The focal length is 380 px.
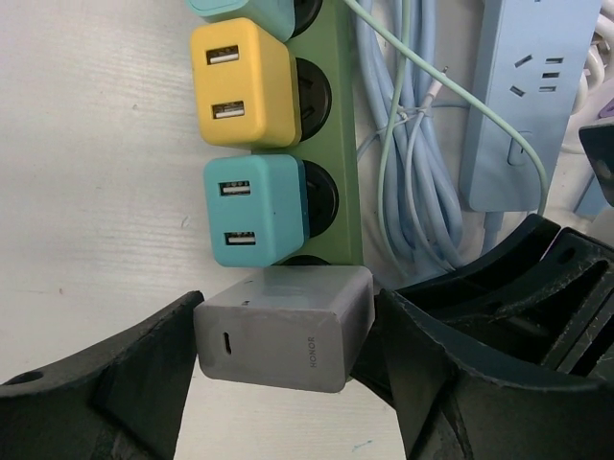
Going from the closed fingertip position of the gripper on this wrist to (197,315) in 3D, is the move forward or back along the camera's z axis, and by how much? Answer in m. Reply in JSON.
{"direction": "back", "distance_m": 0.023}

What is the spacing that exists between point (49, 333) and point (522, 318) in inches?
9.55

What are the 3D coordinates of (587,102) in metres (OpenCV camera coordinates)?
(0.176, -0.084, 0.237)

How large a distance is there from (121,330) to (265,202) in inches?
5.95

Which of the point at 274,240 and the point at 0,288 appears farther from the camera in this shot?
the point at 0,288

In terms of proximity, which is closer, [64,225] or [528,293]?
[528,293]

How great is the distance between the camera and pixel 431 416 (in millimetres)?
88

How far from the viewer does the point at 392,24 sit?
207mm

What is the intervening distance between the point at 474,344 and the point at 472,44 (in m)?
0.195

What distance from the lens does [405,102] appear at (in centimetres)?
20.4

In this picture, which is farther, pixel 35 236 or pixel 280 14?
pixel 35 236

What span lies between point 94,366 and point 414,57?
0.618ft

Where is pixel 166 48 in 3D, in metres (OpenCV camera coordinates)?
(-0.075, -0.095, 0.190)

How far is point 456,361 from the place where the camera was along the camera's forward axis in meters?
0.078

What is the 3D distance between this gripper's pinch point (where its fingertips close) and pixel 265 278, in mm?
13

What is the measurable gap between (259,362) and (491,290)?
0.123 m

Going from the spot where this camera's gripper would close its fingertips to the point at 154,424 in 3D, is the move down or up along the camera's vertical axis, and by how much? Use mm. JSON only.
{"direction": "down", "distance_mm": 27}

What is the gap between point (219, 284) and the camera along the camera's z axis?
0.730 feet

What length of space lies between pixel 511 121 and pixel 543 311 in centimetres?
10.0

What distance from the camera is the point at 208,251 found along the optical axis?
21.7cm

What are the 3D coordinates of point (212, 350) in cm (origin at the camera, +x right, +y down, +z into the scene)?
(-3.3, 3.9, 12.4)

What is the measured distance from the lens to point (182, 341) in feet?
0.406

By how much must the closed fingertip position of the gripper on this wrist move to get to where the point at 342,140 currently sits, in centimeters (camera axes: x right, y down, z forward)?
(2.0, -6.3, 0.6)

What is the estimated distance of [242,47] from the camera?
118 mm

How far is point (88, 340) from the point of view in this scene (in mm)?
217

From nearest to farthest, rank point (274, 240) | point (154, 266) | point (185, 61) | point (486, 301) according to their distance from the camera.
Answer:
point (274, 240) → point (486, 301) → point (185, 61) → point (154, 266)

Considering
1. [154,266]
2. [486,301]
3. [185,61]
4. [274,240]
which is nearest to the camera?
[274,240]
